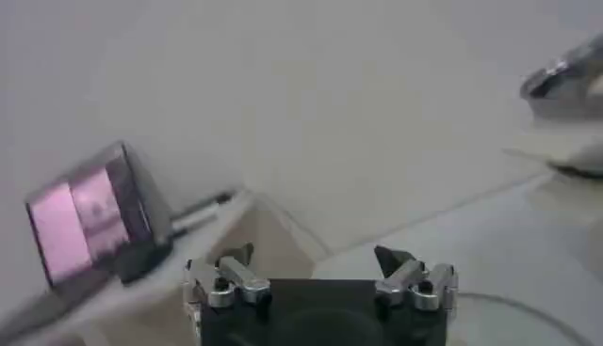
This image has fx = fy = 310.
### distance camera the point at (437, 103)
Answer in mm. Tell me briefly.
581 mm, roughly.

### closest to cam between the point at (36, 24) and the point at (532, 100)? Tell me briefly.
It looks like the point at (532, 100) is nearer.

### which one is more distant the point at (154, 289) or the point at (25, 295)
Tell me briefly.
The point at (25, 295).

### need distance the point at (437, 103) to the point at (482, 30)
Answer in mm. Tell me briefly.
Roughly 139 mm.

### Quick one: the point at (350, 257) or the point at (482, 30), which is farther out from the camera? Tell me briefly.
I'd go with the point at (350, 257).

### From the point at (532, 100), how far is the point at (154, 289) (mm)? Tell me briefly.
The distance is about 458 mm.

### The point at (25, 295) to the point at (36, 24), how far (mm)? Tell me briefly.
About 792 mm.

